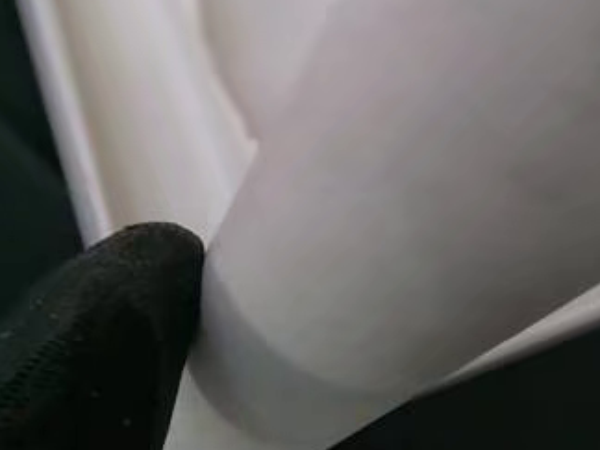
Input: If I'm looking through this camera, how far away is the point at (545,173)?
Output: About 6.0 cm from the camera.
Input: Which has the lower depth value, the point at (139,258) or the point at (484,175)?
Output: The point at (484,175), I think.
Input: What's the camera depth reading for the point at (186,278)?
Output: Around 8.7 cm.
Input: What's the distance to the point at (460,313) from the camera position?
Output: I'd say 7.4 cm.
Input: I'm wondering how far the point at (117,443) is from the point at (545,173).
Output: Close to 4.8 cm.
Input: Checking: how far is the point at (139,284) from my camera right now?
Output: I'd estimate 8.0 cm.
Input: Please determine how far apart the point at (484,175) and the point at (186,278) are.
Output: Around 4.0 cm.
